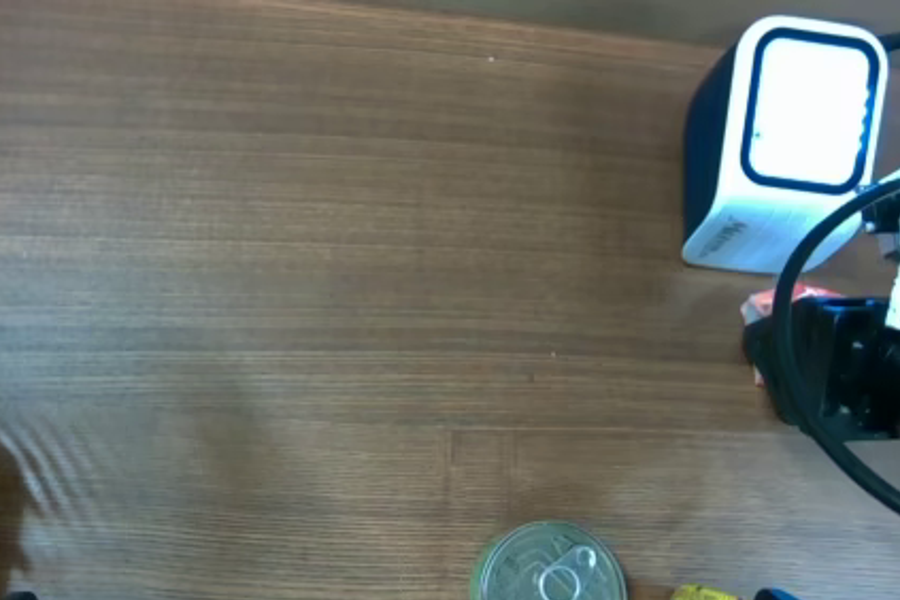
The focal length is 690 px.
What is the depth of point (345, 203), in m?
0.420
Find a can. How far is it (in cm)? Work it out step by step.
Location: (547, 586)
Endpoints: (471, 598), (626, 598)
Apparent size = 626 - 471 = 155 px
True size ≈ 7.9 cm
Distance from the camera = focal length · true size / apparent size = 690 · 7.9 / 155 = 35.2 cm
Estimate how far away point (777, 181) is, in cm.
37.7
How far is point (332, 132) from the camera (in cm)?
43.1
